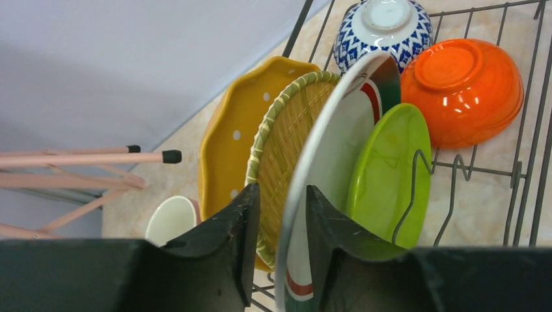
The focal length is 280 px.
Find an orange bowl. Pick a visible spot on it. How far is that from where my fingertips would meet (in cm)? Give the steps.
Where the fingertips would meet: pixel (280, 192), depth ≈ 14.9 cm
Orange bowl: pixel (465, 84), depth ≈ 23.2 cm
Forward = object depth - fingertip depth = 23.2 - 14.9 = 8.3 cm
Right of the fingertips ≈ 15.5 cm
Down from the fingertips ≈ -7.9 cm
Straight-line distance = √(forward² + right² + down²) = √(8.3² + 15.5² + (-7.9)²) = 19.3 cm
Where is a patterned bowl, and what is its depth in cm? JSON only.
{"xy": [384, 29], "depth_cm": 29.2}
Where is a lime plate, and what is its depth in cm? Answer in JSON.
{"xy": [390, 169], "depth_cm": 20.1}
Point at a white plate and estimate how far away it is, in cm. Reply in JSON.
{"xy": [332, 156], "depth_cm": 19.2}
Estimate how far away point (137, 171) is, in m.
0.59
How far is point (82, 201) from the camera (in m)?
0.63
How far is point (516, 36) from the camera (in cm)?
30.1
